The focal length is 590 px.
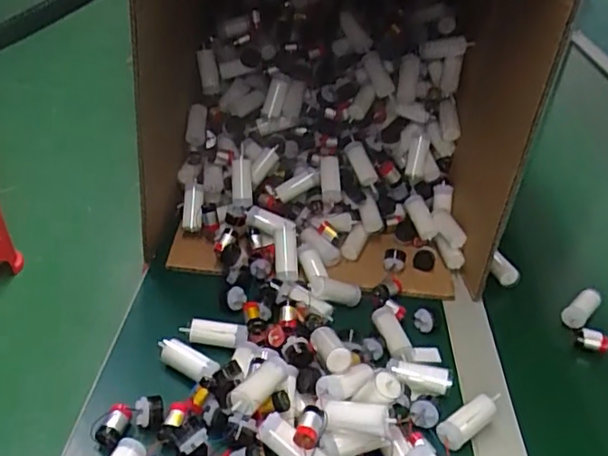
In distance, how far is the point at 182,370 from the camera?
1.546ft

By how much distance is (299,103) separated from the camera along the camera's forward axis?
65.4cm

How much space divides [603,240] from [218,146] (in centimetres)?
110.5

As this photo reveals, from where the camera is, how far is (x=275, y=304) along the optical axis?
526mm

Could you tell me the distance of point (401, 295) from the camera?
0.587 meters

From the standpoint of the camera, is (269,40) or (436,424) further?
(269,40)

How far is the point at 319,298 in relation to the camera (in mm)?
535

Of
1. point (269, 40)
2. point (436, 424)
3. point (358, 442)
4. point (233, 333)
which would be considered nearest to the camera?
point (358, 442)

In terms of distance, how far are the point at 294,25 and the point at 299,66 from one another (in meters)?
0.055

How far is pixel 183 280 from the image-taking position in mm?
568

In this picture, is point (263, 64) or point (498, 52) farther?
point (263, 64)

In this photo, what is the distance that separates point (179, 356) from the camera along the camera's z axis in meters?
0.469

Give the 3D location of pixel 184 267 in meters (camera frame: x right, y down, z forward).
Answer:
(-0.119, 0.039, 0.579)

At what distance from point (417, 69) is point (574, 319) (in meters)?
0.303

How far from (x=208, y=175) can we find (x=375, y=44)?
232 millimetres

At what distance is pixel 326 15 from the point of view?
0.642 metres

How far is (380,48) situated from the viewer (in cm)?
65.0

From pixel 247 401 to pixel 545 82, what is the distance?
0.333 meters

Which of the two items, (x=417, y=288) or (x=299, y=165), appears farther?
(x=299, y=165)

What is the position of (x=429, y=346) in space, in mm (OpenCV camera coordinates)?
(111, 105, 531)

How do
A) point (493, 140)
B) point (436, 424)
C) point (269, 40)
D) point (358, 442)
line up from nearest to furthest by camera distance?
point (358, 442) → point (436, 424) → point (493, 140) → point (269, 40)

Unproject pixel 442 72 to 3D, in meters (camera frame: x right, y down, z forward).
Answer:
(0.152, -0.170, 0.653)

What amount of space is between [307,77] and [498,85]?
7.90 inches
